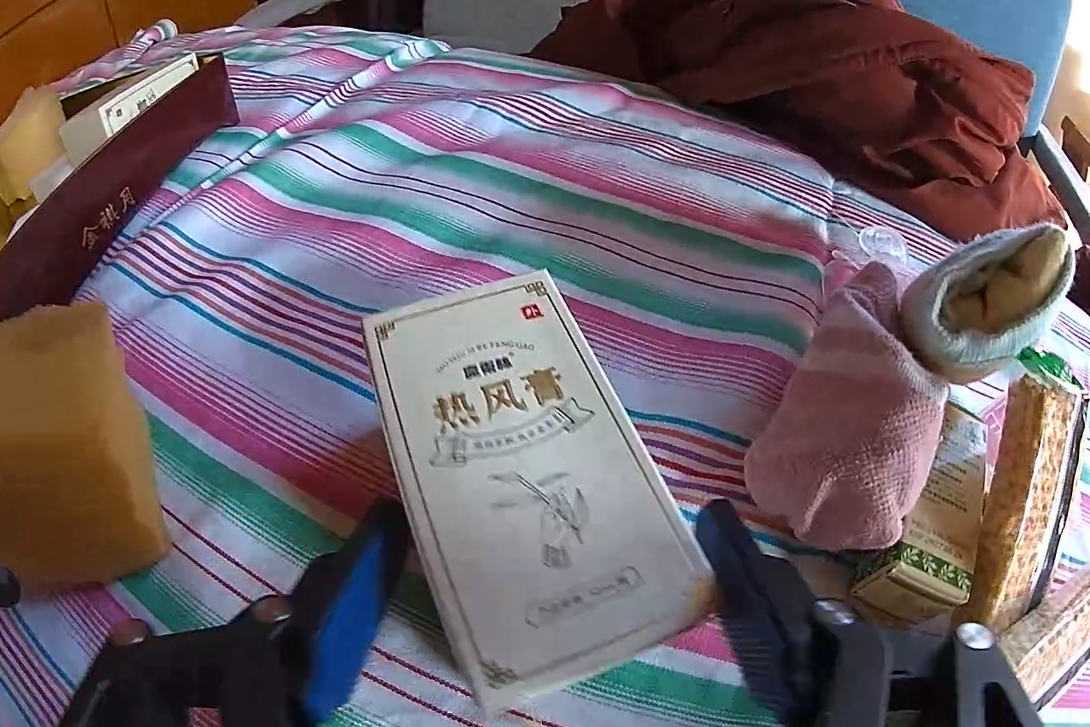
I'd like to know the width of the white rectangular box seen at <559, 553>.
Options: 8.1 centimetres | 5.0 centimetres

5.0 centimetres

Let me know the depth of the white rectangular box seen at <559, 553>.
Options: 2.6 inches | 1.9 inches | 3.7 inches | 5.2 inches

3.7 inches

